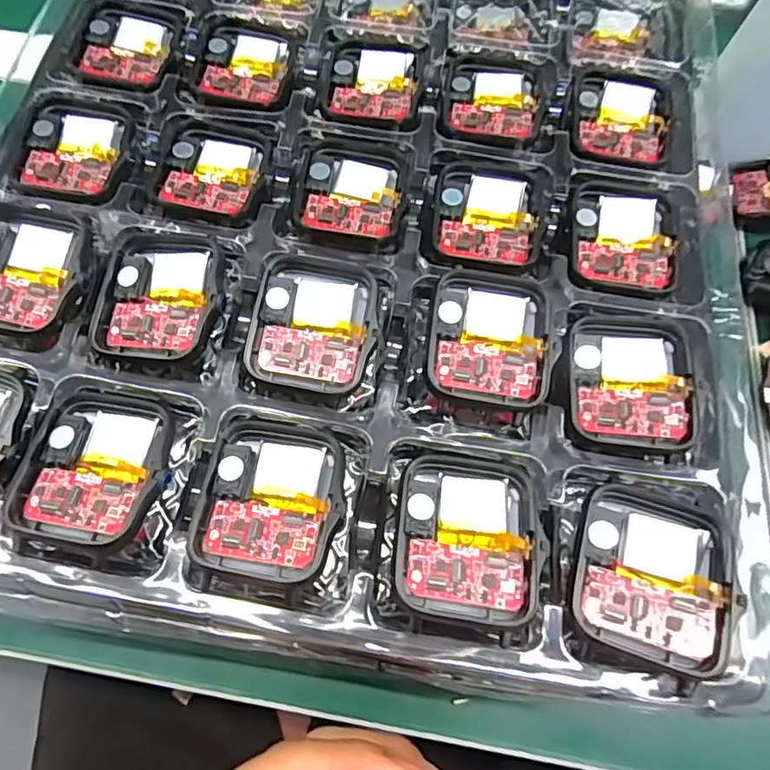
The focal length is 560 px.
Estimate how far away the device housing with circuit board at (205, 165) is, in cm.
20.2
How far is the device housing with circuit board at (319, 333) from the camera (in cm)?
17.5
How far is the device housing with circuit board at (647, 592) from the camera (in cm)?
14.5
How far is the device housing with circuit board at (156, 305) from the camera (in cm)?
17.7
